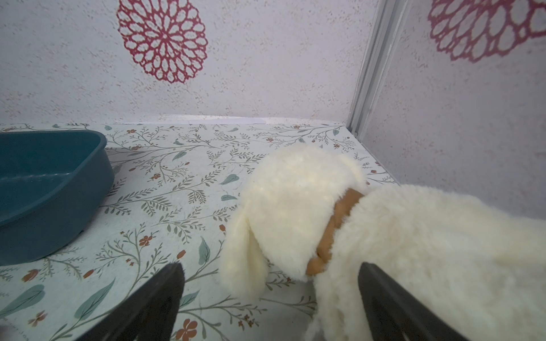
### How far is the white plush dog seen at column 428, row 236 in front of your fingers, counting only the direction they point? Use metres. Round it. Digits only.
0.02

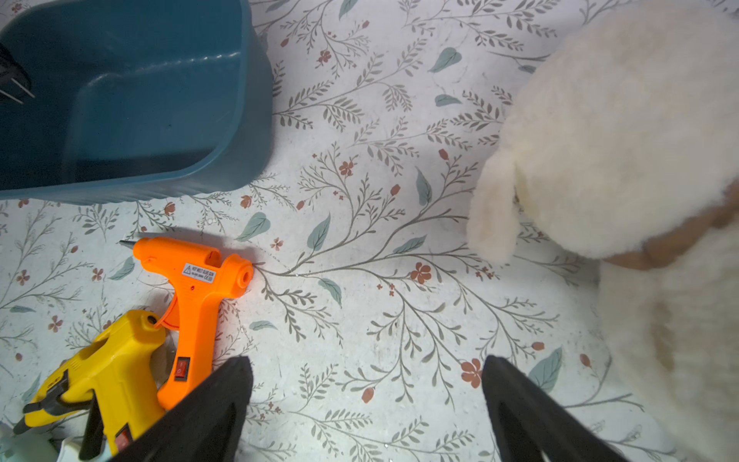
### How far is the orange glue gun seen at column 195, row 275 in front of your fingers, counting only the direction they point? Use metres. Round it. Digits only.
0.11

